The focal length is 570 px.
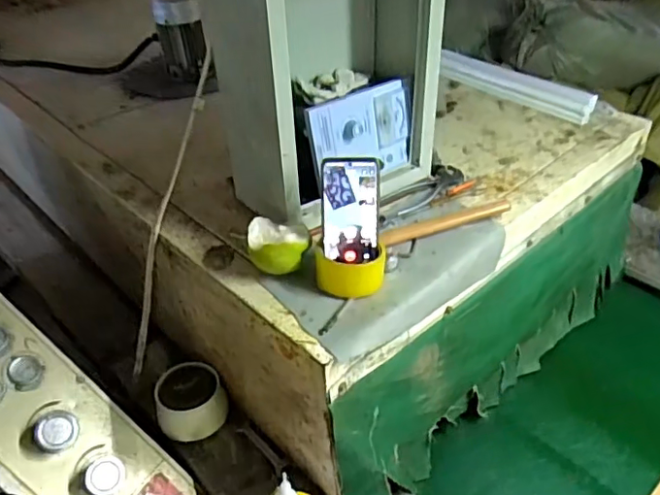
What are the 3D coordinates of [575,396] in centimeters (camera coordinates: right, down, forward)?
(48.4, 29.4, 110.3)

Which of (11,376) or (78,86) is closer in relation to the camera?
(11,376)

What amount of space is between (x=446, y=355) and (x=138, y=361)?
54.8 centimetres

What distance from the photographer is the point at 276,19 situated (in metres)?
0.680

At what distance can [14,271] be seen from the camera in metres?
1.479

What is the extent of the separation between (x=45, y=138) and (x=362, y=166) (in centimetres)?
81.6

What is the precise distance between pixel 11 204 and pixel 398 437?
4.360ft

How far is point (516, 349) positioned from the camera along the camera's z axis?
1069mm

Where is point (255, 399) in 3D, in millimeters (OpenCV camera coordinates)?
(-122, 251, 942)

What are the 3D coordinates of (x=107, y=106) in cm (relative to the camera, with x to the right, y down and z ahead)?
(-51.1, -32.4, 133.3)

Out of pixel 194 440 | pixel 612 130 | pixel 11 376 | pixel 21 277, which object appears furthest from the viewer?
pixel 21 277

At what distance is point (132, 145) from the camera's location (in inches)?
46.81

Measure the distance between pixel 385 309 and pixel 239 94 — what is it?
0.360 meters

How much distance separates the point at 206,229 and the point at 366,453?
1.386 feet

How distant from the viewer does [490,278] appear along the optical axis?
89.7 centimetres

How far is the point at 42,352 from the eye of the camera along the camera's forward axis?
929 mm

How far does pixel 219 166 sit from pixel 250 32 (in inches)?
14.70

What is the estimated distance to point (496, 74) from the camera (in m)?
1.333

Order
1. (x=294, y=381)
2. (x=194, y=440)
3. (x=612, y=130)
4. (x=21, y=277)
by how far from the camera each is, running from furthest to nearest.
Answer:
1. (x=21, y=277)
2. (x=612, y=130)
3. (x=194, y=440)
4. (x=294, y=381)

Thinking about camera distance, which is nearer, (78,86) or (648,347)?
(648,347)

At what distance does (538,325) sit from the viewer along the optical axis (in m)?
1.106

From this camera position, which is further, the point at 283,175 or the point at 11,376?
the point at 11,376

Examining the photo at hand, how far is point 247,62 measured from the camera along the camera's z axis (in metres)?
0.752
